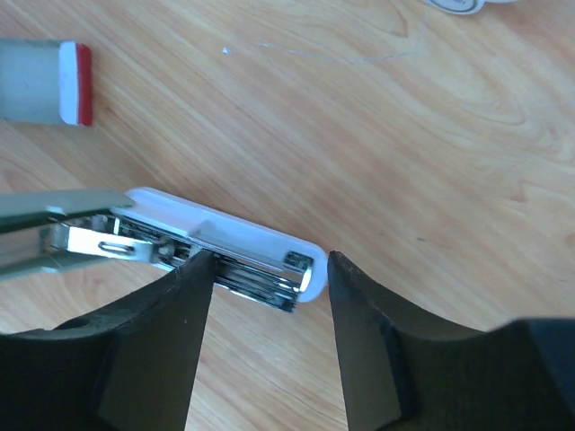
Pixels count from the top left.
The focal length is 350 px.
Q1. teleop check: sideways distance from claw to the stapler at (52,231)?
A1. The TCP must translate sideways to align with the stapler at (52,231), by 8.0 centimeters left.

